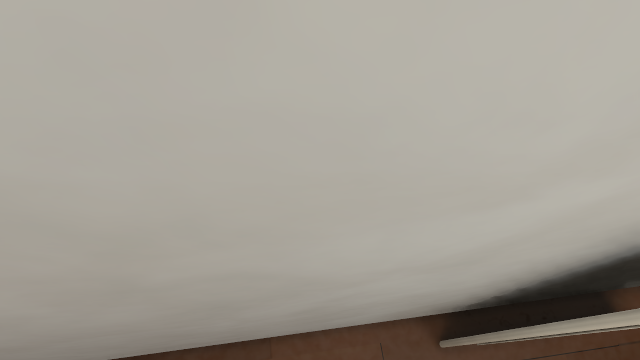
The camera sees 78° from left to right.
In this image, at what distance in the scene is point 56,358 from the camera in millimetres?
1210

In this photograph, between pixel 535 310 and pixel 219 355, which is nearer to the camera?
pixel 219 355

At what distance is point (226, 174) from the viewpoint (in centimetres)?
24.9

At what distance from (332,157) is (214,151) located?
7.2 centimetres

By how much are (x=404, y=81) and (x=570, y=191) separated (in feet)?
0.92

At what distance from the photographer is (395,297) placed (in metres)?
0.95

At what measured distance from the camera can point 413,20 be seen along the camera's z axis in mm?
153

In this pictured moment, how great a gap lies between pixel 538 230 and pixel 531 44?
0.40 metres

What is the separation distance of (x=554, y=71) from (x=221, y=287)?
1.634ft

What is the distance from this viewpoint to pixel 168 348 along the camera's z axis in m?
1.43

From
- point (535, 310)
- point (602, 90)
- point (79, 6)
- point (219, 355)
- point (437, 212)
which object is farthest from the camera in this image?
point (535, 310)

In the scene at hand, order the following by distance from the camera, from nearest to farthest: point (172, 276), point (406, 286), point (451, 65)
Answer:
point (451, 65), point (172, 276), point (406, 286)

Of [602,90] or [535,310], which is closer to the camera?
[602,90]

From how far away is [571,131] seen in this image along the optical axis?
0.850ft

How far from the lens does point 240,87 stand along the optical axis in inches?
6.90

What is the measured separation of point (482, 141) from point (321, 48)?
144mm

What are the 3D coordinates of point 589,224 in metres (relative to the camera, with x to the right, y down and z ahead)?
(0.352, 0.058, 0.514)

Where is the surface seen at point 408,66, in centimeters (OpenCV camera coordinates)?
(4.0, -5.1, 17.7)

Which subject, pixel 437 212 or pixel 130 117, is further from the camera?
pixel 437 212

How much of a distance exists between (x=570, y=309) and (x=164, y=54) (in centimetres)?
202.6

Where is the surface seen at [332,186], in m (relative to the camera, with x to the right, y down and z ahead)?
(0.009, 0.005, 0.289)

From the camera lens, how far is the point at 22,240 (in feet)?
1.00

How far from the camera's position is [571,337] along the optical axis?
165.8 centimetres
